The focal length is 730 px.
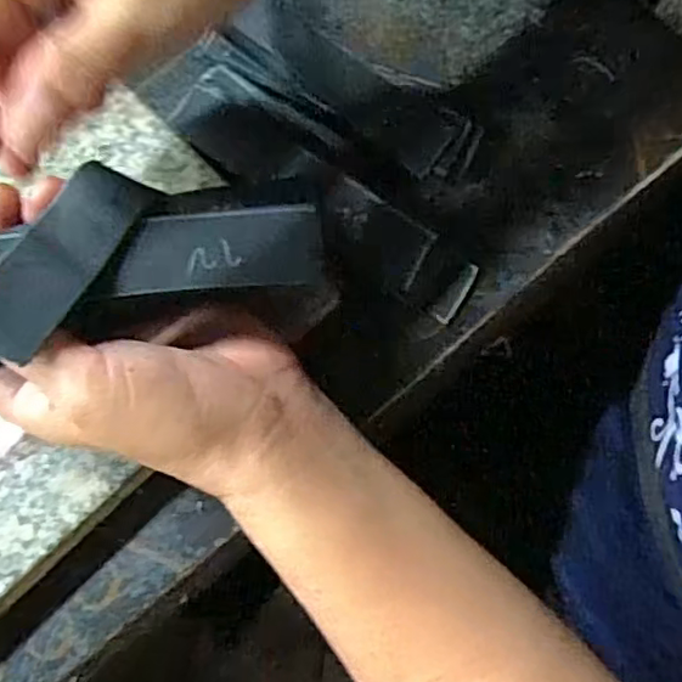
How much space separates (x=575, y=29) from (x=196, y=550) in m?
0.282

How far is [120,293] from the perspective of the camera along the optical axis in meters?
0.227

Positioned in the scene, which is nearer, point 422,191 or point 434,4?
point 422,191

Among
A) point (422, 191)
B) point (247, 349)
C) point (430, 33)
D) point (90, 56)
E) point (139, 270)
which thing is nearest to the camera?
point (90, 56)

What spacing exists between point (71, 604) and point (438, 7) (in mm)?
309

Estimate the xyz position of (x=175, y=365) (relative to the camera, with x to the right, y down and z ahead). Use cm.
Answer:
(-5.2, 0.8, 22.8)

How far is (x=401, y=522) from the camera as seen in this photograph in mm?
258

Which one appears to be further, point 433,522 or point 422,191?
point 422,191

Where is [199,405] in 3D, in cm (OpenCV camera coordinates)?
(-4.4, 2.0, 22.5)

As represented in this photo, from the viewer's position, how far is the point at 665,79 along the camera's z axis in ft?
1.059

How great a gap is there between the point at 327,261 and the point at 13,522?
0.518ft

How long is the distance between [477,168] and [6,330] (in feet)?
0.654

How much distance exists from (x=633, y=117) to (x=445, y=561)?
0.680 feet

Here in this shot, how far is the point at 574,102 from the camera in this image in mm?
325

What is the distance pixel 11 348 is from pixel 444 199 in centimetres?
18.2

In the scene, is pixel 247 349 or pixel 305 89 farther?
pixel 305 89

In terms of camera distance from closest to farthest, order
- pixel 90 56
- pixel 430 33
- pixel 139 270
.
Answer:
1. pixel 90 56
2. pixel 139 270
3. pixel 430 33

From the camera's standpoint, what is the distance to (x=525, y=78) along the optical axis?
12.93 inches

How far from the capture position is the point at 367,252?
0.981 feet

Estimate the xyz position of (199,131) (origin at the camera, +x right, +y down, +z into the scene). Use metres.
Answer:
(-0.061, -0.090, 0.311)

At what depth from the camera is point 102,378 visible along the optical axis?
0.709ft

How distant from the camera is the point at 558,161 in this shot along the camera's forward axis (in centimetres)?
31.6

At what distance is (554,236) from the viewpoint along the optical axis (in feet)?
1.010
